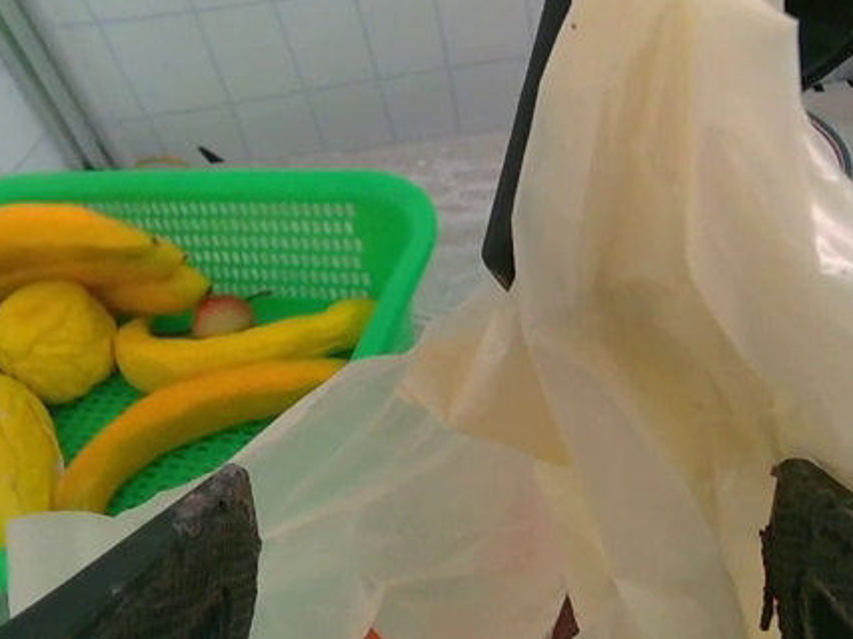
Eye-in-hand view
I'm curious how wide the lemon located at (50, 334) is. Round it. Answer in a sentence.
Side to side, the width of the lemon located at (50, 334) is about 7 centimeters.

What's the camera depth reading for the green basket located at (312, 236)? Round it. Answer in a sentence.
The z-distance from the camera to the green basket located at (312, 236) is 49 centimeters.

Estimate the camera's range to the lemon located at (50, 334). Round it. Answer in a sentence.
The picture puts the lemon located at (50, 334) at a depth of 46 centimeters.

